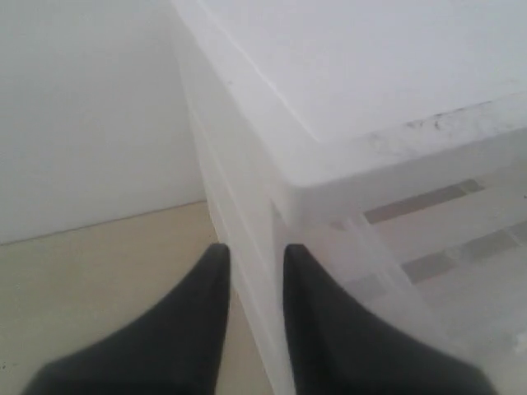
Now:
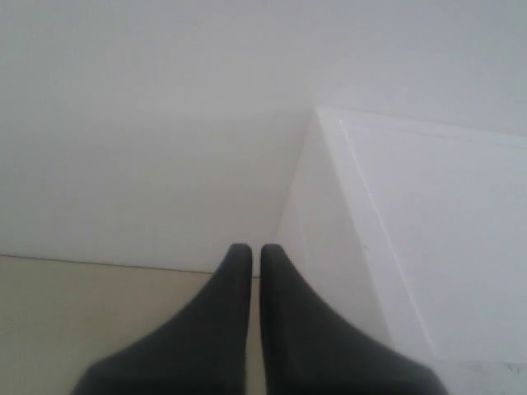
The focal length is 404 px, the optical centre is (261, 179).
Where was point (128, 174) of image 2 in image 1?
[32, 123]
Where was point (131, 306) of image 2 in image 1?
[93, 260]
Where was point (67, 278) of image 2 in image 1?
[22, 256]
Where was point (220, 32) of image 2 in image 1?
out of view
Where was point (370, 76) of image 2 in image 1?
out of view
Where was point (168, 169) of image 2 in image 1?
[70, 105]
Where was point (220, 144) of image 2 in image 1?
[109, 58]
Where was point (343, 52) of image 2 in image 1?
out of view
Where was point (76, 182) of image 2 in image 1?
out of view
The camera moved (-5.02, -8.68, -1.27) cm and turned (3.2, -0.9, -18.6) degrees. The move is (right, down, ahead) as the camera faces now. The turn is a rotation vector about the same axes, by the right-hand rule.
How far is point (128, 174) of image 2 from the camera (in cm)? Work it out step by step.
Same point in image 1: (32, 123)
Lens distortion: small
Without the rotation = (32, 123) rotated by (-3.2, 0.9, 18.6) degrees = (68, 78)
Parallax in y = 78 - 174 = -96 px
Pixels from centre = 78 - 179 = -101 px
Depth = (focal length * move down - pixels from centre * move ahead) / parallax = (404 * (-8.68) - (-101) * (-1.27)) / (-96) = (-3506.72 - 128.27) / (-96) = -3634.99 / (-96) = 37.9 cm
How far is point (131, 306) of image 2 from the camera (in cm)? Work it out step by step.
Same point in image 1: (93, 260)
Lens distortion: small
Without the rotation = (93, 260) rotated by (-3.2, 0.9, 18.6) degrees = (78, 225)
Parallax in y = 225 - 306 = -81 px
Pixels from centre = 225 - 179 = 46 px
Depth = (focal length * move down - pixels from centre * move ahead) / parallax = (404 * (-8.68) - 46 * (-1.27)) / (-81) = (-3506.72 - (-58.42)) / (-81) = -3448.3 / (-81) = 42.6 cm
